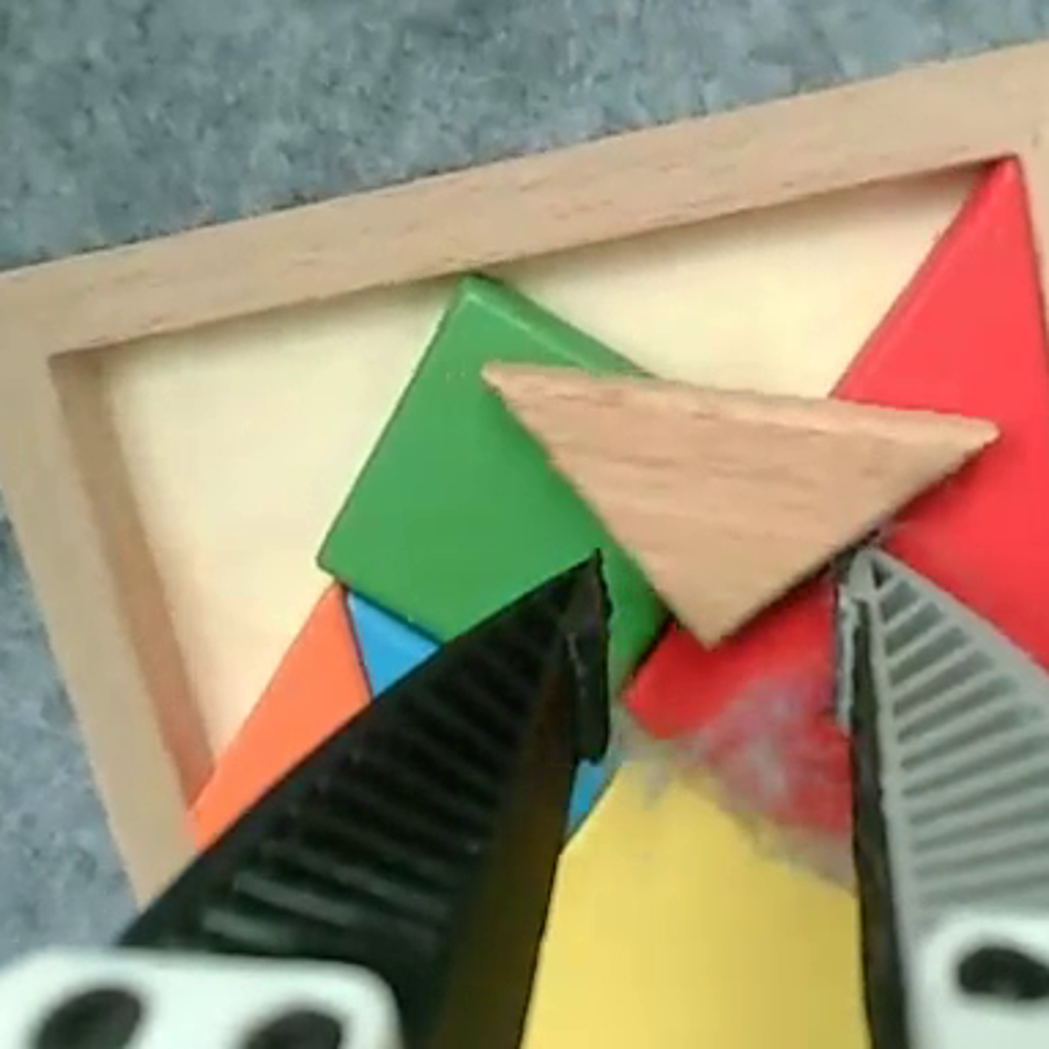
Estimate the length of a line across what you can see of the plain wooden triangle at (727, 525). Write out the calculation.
Physical size: about 2.5 cm
Edge pixels: (714, 645), (742, 392)
Size in pixels = sqrt((742 - 714)^2 + (645 - 392)^2) = 255 px
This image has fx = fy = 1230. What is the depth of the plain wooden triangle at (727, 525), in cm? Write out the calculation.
Depth = focal length * physical size / size in pixels = 1230 * 2.5 / 255 = 12.1 cm
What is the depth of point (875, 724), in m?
0.099
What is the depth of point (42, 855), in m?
0.155
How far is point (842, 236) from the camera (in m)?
0.125
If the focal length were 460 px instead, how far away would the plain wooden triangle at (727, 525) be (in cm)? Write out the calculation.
Depth = focal length * physical size / size in pixels = 460 * 2.5 / 255 = 4.5 cm
